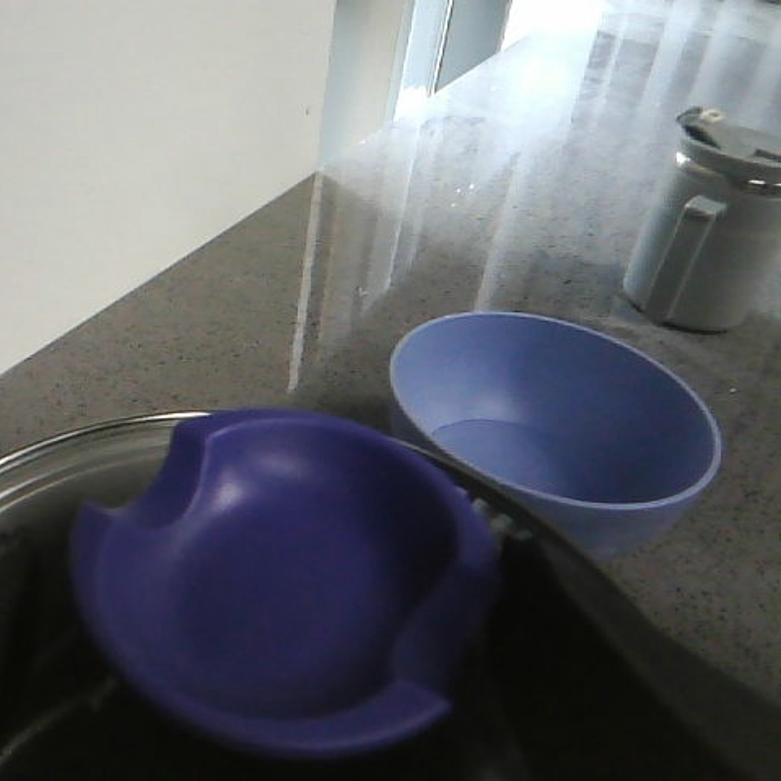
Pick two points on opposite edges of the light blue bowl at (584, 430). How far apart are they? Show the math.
Real size ≈ 15.0 cm
Edges: (414, 330), (693, 499)
Apparent size = √((693 - 414)² + (499 - 330)²) = 326 px
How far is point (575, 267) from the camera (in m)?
0.634
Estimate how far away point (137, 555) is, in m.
0.122
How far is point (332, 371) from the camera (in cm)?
48.3
